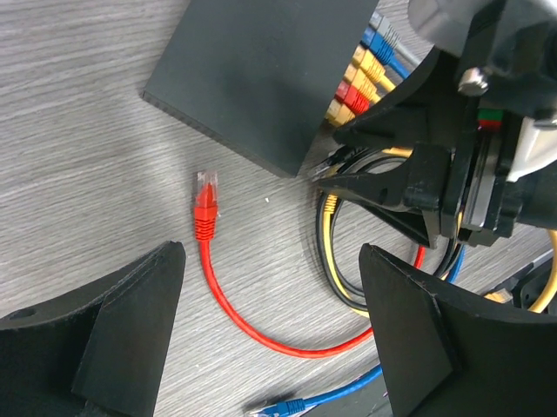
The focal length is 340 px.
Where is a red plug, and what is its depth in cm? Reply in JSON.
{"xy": [205, 210], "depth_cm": 20.3}
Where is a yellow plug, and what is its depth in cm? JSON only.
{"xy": [362, 58], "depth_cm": 23.5}
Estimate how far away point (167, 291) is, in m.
0.126
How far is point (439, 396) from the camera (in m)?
0.079
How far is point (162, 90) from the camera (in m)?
0.175
